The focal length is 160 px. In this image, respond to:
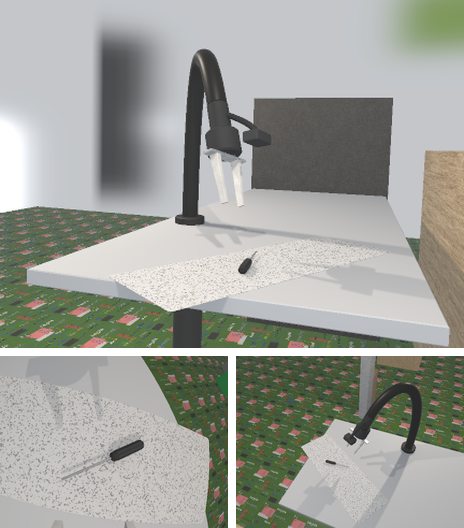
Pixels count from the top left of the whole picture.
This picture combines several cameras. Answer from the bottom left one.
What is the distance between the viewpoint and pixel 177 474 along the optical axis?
0.966 ft

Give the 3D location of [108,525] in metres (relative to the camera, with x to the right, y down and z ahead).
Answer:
(-0.005, 0.133, 0.227)

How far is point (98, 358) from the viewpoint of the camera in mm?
307

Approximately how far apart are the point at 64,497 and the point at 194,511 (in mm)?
272

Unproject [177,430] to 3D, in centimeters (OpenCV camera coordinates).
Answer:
(13.9, -2.7, 32.3)

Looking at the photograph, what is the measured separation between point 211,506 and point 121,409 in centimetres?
158.2

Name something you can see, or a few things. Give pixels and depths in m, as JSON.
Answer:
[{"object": "screwdriver", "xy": [116, 455], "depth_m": 0.244}]

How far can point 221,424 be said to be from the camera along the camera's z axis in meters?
1.67

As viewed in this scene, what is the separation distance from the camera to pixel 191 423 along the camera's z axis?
1448 millimetres

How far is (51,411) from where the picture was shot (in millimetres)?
244

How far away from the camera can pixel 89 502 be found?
227mm

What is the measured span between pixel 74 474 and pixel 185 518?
0.24m

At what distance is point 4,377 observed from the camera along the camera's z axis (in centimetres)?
23.0

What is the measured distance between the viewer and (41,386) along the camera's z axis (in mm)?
249
